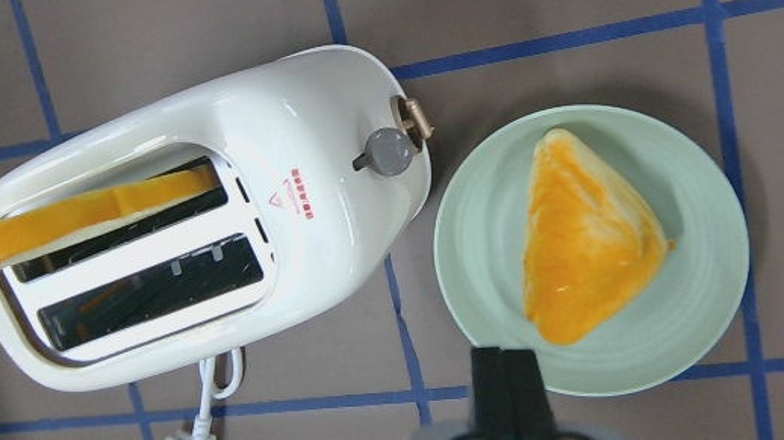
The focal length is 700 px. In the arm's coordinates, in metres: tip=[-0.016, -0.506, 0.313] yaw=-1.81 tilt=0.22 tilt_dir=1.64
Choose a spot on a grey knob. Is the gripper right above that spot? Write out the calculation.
Grey knob: at (388, 153)
Going straight down, the gripper lands at: (564, 160)
Offset right in the picture: about -0.080 m
Offset up in the picture: about 0.023 m
Picture right, in the arm's axes = (cos(yaw), sin(yaw)) = (cos(-1.81), sin(-1.81)) = (-0.237, -0.972)
Picture up, in the arm's axes = (-sin(yaw), cos(yaw)) = (0.972, -0.237)
Move = offset right * picture right + offset up * picture up = -0.080 * (-0.237, -0.972) + 0.023 * (0.972, -0.237) = (0.041, 0.072) m
Goal = tip + move = (-0.016, -0.506) + (0.041, 0.072) = (0.025, -0.434) m
Length of the move = sqrt(0.041^2 + 0.072^2) = 0.083 m
Lined up (within 0.02 m)? 0.083 >= 0.02, so no
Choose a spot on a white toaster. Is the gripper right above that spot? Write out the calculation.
White toaster: at (253, 257)
Going straight down, the gripper lands at: (564, 160)
Offset right in the picture: about -0.145 m
Offset up in the picture: about -0.027 m
Picture right, in the arm's axes = (cos(yaw), sin(yaw)) = (cos(-1.81), sin(-1.81)) = (-0.237, -0.972)
Picture up, in the arm's axes = (-sin(yaw), cos(yaw)) = (0.972, -0.237)
Move = offset right * picture right + offset up * picture up = -0.145 * (-0.237, -0.972) + (-0.027) * (0.972, -0.237) = (0.008, 0.147) m
Goal = tip + move = (-0.016, -0.506) + (0.008, 0.147) = (-0.008, -0.359) m
Length of the move = sqrt(0.008^2 + 0.147^2) = 0.147 m
Lined up (within 0.02 m)? 0.147 >= 0.02, so no
